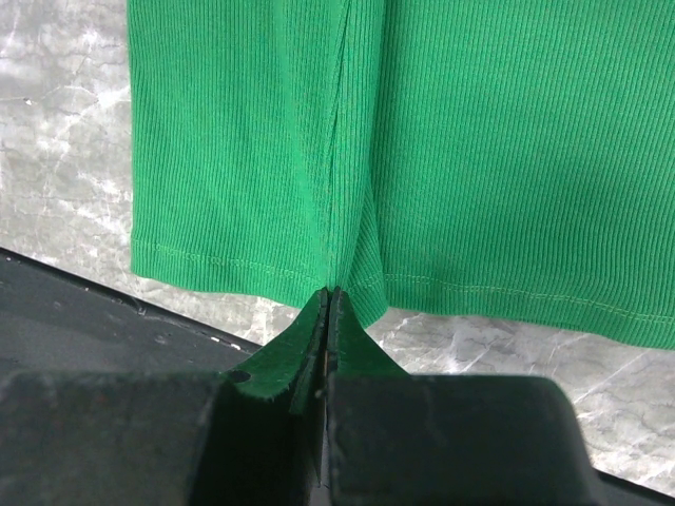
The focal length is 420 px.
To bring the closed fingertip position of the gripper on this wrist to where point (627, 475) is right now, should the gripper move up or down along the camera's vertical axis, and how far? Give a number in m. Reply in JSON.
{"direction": "down", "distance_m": 0.084}

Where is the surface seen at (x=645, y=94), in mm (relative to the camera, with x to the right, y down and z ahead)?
(100, -52, 136)

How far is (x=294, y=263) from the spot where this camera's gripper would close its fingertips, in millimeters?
38

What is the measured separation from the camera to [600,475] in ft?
0.623

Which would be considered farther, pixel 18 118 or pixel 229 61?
pixel 18 118

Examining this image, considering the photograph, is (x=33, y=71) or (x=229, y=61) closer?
(x=229, y=61)

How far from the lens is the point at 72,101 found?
18.2 centimetres

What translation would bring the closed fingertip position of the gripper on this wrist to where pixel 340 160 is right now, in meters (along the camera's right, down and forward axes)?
(0.003, -0.051, 0.001)

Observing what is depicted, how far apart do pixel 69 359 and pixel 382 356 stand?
0.219m

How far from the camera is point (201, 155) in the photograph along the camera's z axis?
0.568 ft

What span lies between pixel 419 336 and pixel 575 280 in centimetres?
6.7

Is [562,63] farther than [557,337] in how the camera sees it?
No

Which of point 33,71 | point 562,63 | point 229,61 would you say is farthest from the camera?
point 33,71

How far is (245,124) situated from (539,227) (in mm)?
122

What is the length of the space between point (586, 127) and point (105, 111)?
19.4cm

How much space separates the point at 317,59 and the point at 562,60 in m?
0.083

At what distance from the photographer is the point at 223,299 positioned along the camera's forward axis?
0.658 feet

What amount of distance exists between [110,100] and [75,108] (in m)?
0.019

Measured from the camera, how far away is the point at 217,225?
0.181 metres

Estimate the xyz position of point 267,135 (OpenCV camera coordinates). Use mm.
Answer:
(-32, -47, 167)

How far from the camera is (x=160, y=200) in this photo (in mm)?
182

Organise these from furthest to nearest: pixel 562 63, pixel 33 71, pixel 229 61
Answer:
pixel 33 71 → pixel 229 61 → pixel 562 63

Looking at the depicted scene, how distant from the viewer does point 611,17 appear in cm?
13.1

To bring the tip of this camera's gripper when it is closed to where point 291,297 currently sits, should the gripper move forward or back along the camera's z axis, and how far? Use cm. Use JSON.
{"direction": "forward", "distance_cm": 3.7}

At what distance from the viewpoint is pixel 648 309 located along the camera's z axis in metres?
0.152

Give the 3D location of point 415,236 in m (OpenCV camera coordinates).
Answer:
(0.028, -0.006, 0.166)

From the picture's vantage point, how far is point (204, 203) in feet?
0.588
